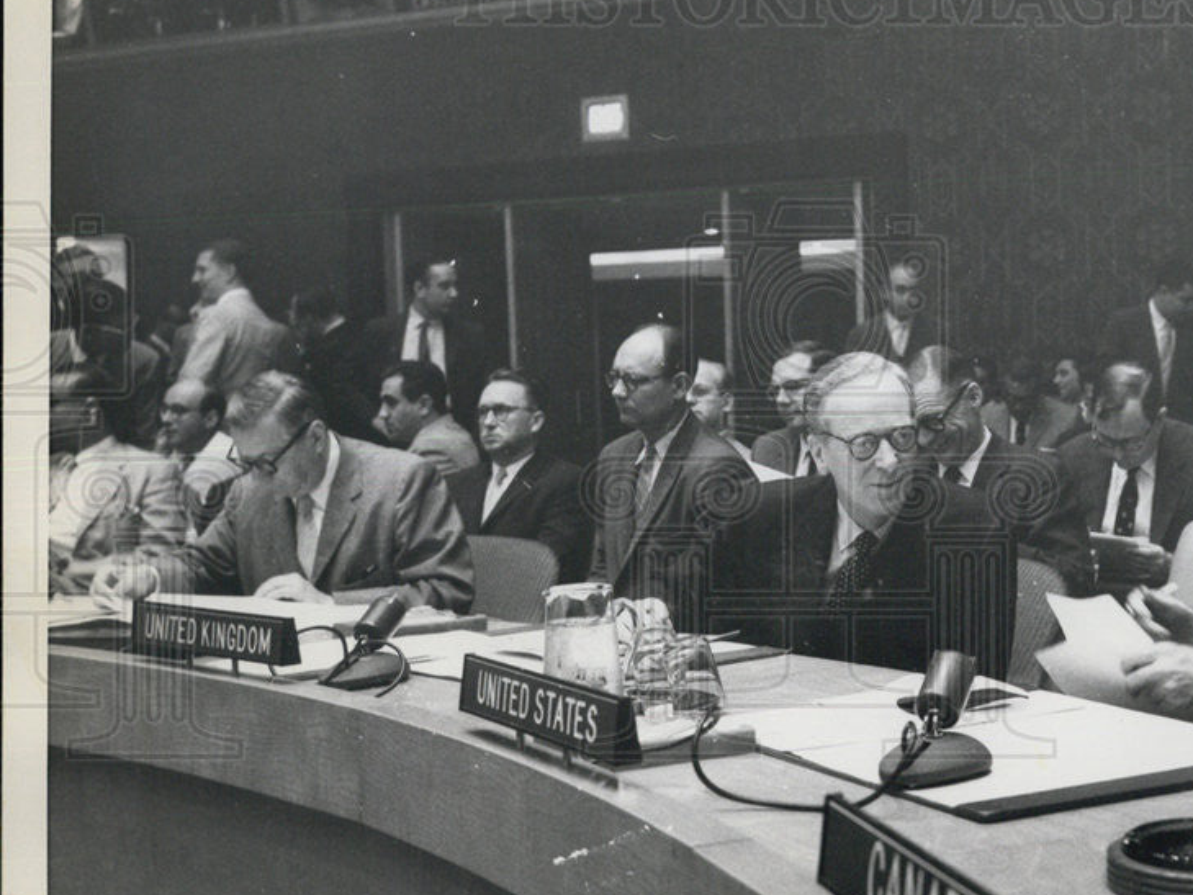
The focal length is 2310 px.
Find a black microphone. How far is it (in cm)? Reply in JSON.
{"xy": [935, 735], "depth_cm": 271.7}
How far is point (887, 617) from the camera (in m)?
3.045
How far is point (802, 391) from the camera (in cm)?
305.0
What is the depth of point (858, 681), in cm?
301.2
